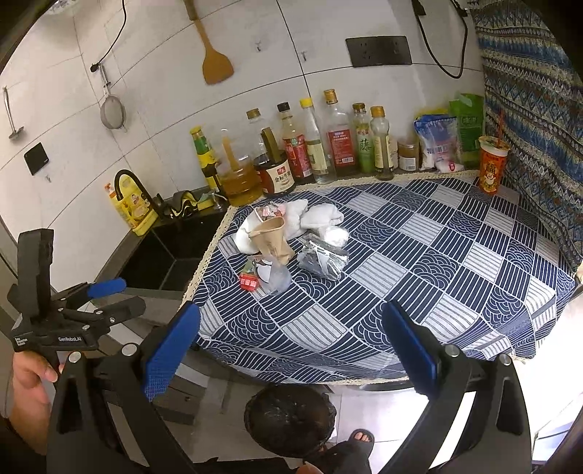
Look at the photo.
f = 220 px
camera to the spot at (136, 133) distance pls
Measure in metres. 0.652 m.
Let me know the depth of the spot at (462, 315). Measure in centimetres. 24.9 cm.
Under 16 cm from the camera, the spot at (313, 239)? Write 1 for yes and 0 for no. 0
